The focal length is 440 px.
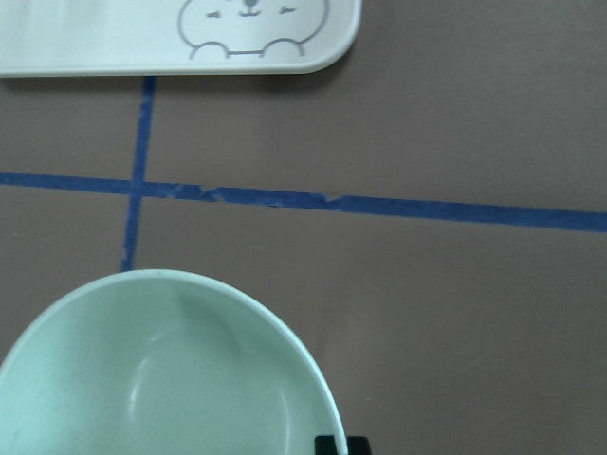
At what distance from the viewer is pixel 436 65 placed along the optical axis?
0.25 metres

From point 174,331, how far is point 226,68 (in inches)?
6.62

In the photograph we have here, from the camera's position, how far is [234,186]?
0.27 m

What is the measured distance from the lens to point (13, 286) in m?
0.31

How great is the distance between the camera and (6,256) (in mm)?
319

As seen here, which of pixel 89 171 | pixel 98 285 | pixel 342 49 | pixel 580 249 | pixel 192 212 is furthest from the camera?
pixel 89 171

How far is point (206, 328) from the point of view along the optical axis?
185mm

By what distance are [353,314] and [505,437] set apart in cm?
9.5

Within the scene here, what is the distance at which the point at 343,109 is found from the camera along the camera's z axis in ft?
0.85

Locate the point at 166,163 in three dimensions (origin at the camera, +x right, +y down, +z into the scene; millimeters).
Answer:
(-91, -41, 290)

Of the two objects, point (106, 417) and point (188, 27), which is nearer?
point (106, 417)

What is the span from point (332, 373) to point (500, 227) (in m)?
0.12

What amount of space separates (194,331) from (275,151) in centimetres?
12.6

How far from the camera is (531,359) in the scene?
0.714 feet

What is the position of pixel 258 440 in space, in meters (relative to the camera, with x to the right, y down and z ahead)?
(-0.019, 0.090, 0.184)

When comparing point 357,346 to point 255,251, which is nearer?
point 357,346

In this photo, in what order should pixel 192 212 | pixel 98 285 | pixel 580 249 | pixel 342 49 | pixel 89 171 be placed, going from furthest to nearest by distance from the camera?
pixel 89 171 → pixel 192 212 → pixel 342 49 → pixel 580 249 → pixel 98 285

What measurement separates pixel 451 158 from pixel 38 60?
30.5 cm

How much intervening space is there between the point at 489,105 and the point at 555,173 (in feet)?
0.16

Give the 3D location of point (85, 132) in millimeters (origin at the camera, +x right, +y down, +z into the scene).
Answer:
(-155, -67, 311)

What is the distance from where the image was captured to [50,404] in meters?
0.17

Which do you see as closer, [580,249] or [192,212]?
[580,249]

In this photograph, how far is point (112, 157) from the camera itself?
0.992ft
